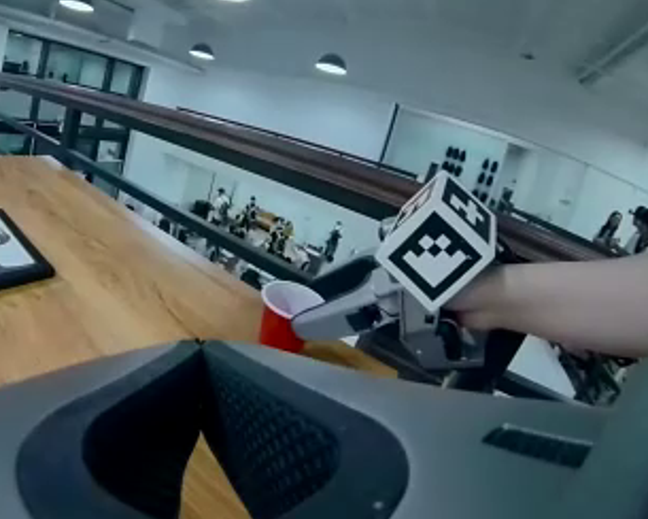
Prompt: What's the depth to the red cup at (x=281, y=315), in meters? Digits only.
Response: 0.34

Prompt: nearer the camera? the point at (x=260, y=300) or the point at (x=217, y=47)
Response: point at (x=260, y=300)

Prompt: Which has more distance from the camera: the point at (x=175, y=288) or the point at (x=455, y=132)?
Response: point at (x=455, y=132)

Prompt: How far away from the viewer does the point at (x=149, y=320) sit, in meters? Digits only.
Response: 0.35

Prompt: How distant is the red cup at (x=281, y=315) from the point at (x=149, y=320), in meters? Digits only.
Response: 0.16

